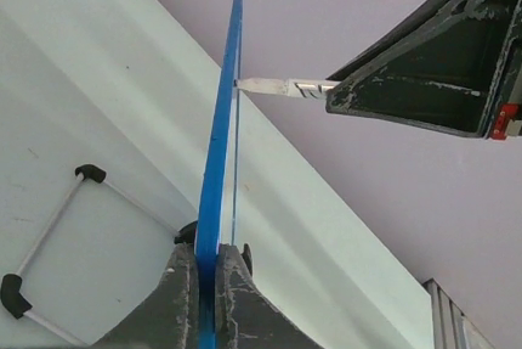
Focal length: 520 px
I need the distance between the fingertips and the blue strip located at (211,196). -> ~0.017 metres
